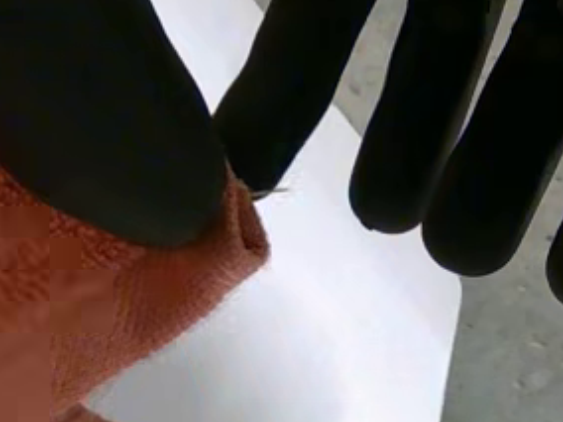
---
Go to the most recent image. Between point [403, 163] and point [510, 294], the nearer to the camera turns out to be point [403, 163].
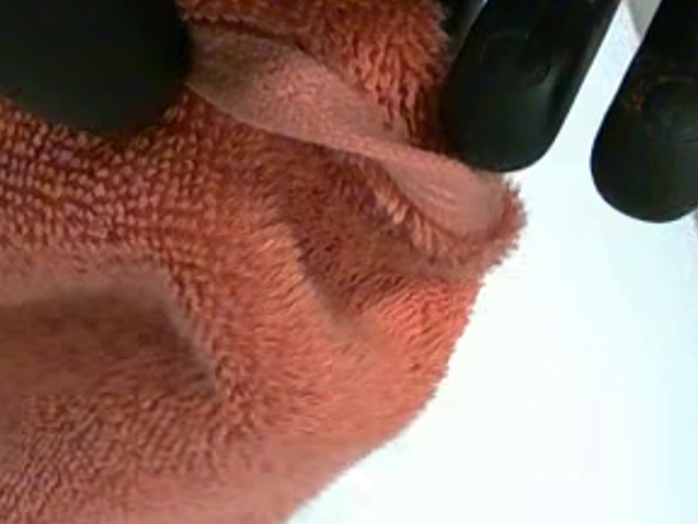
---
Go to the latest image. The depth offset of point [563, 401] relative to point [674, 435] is -96 millimeters.
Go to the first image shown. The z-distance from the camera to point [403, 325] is 375 millimeters.
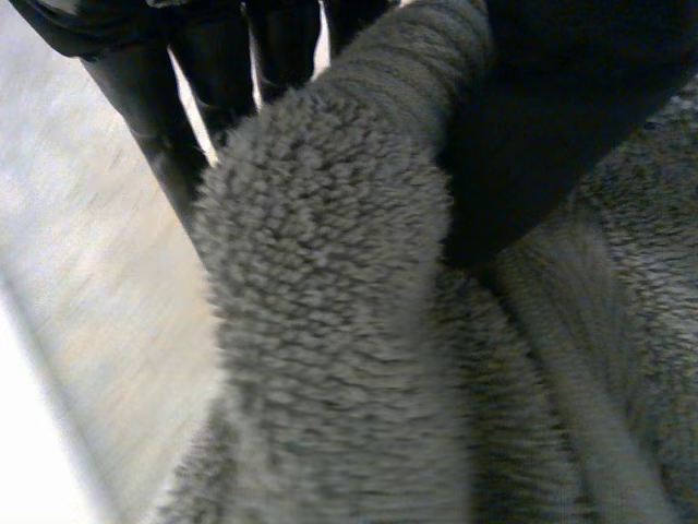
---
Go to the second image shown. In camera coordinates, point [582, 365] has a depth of 529 millimeters.
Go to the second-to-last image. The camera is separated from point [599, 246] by 574 millimeters.
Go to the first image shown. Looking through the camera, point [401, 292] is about 410 millimeters away.
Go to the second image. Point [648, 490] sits 562 millimeters from the camera.
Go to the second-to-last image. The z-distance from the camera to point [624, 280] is 592 millimeters.
